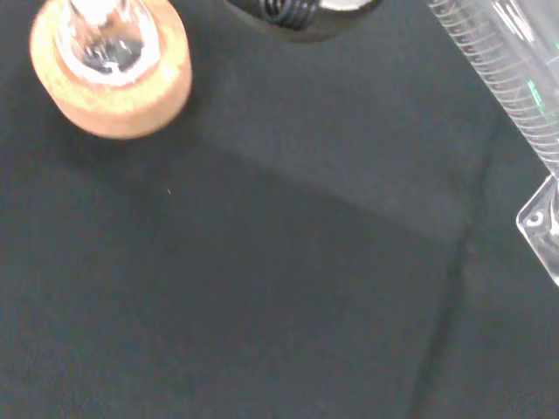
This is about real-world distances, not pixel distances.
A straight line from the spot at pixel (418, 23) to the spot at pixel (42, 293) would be eleven inches long.
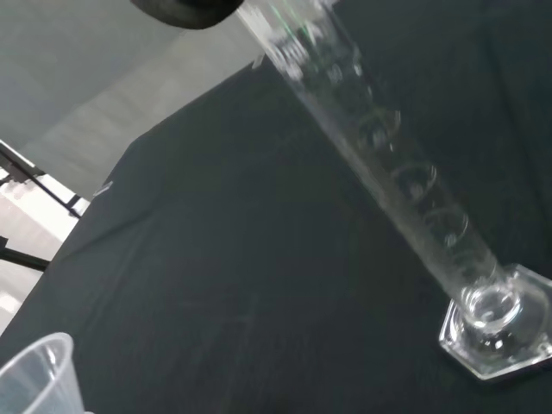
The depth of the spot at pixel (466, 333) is eleven inches.
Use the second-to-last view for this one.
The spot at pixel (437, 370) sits eleven inches from the camera.
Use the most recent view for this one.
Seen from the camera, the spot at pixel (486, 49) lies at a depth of eighteen inches.
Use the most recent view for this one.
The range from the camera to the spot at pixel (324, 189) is eighteen inches.
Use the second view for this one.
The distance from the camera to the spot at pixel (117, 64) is seventy-five inches.
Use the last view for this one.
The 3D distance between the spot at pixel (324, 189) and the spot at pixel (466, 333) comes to eight inches.
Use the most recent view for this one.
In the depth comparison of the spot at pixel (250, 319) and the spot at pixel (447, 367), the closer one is the spot at pixel (447, 367).
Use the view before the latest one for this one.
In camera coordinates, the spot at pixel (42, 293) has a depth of eleven inches.
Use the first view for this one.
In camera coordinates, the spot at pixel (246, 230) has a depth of twelve inches.
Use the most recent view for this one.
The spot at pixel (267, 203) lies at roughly twenty inches from the camera.
